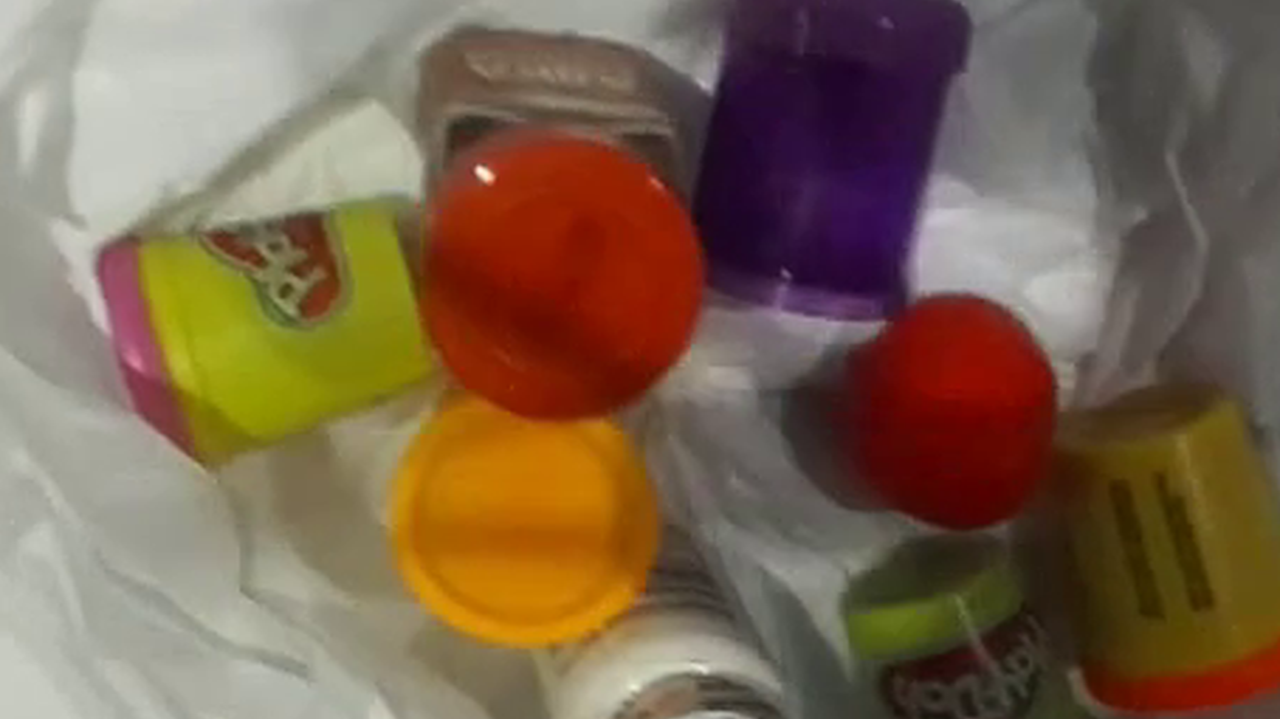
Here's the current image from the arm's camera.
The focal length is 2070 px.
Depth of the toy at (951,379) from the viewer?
Maybe 40.3 cm.
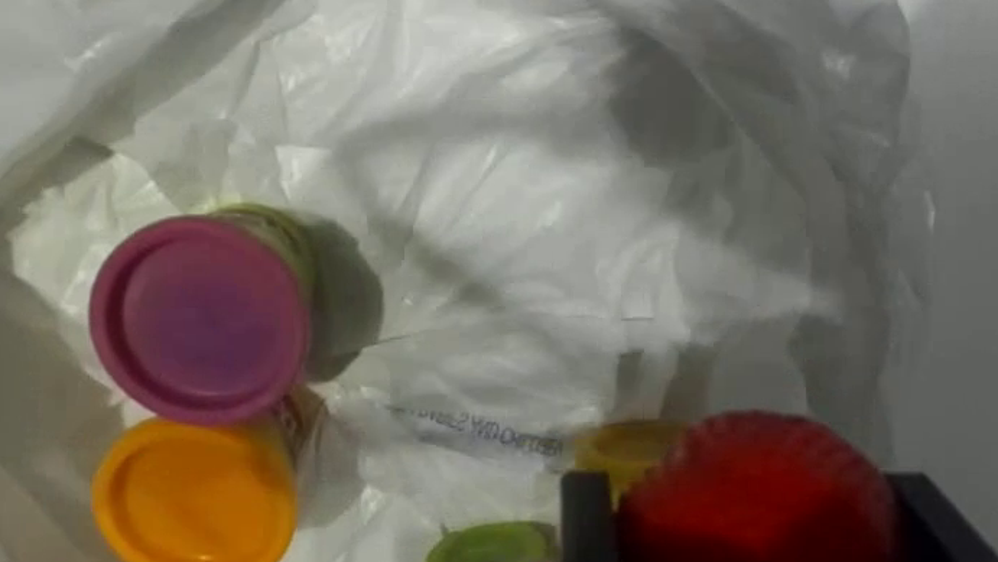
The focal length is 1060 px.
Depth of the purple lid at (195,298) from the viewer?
Maybe 25.3 cm.
